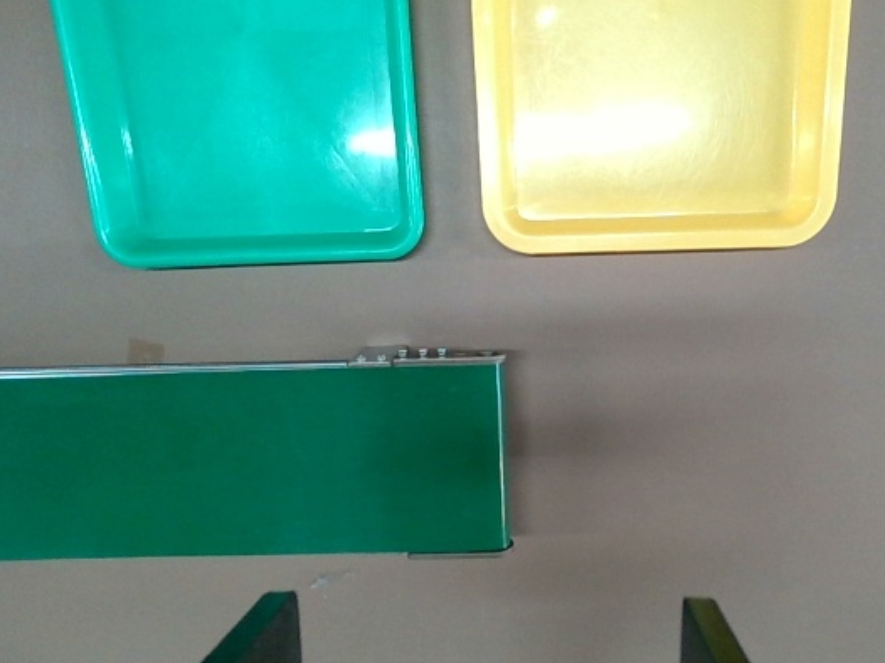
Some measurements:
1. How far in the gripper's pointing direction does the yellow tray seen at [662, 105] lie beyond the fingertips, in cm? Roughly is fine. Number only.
36
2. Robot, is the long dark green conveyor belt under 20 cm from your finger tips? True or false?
False.
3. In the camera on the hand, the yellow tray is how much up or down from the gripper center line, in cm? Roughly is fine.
23 up
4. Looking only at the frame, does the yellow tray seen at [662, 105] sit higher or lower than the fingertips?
Higher.
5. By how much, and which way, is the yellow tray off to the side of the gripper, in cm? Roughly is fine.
11 right
